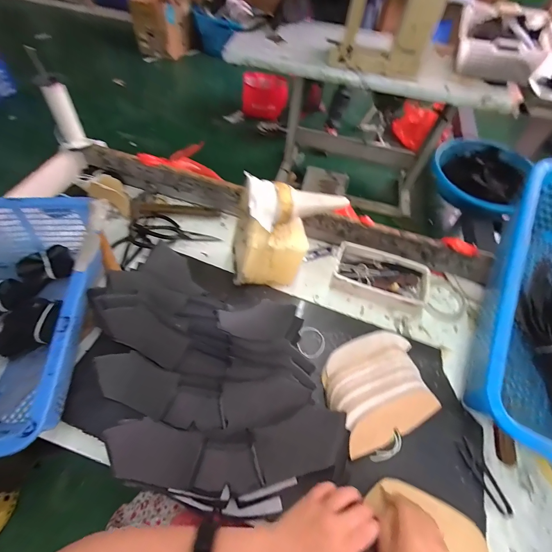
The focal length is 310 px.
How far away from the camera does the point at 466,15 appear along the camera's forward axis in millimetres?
1342

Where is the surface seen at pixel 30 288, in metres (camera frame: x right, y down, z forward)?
(-0.423, 0.022, 0.529)

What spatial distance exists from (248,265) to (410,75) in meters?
1.204

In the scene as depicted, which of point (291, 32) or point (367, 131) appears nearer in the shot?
point (291, 32)

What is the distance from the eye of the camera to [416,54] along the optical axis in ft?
3.899

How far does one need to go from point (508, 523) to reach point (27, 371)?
754 mm

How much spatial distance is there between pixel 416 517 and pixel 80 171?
94.1 centimetres

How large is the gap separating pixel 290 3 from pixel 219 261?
1.517 meters

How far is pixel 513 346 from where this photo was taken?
21.20 inches

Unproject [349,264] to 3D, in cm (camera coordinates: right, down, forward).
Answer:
(15.6, -2.4, 65.0)

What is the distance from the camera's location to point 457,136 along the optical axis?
201.2cm

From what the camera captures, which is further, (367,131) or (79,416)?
(367,131)

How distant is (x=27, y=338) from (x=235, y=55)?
1.307 m

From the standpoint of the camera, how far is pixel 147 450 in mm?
444

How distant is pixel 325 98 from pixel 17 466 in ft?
9.159

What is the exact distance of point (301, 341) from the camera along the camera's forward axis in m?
0.548

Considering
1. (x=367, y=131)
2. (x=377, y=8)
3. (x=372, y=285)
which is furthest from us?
(x=367, y=131)

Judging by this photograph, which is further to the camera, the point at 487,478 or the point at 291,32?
the point at 291,32

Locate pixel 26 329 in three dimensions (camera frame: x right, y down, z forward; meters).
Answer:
(-0.396, 0.085, 0.488)

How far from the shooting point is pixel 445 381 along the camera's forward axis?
21.05 inches

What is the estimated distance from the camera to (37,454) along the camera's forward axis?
1009 millimetres

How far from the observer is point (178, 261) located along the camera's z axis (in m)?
0.569

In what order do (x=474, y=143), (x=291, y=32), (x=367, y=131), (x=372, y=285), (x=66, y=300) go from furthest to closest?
(x=367, y=131)
(x=474, y=143)
(x=291, y=32)
(x=372, y=285)
(x=66, y=300)
